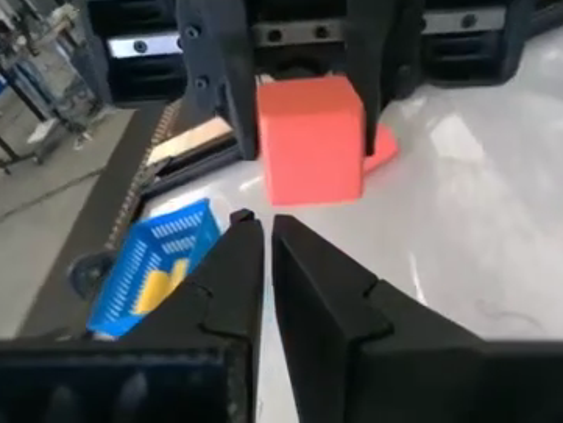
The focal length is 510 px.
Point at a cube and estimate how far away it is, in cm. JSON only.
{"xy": [309, 141], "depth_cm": 14.6}
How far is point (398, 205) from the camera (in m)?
0.479
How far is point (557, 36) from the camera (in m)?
0.543
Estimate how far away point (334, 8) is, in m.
0.212
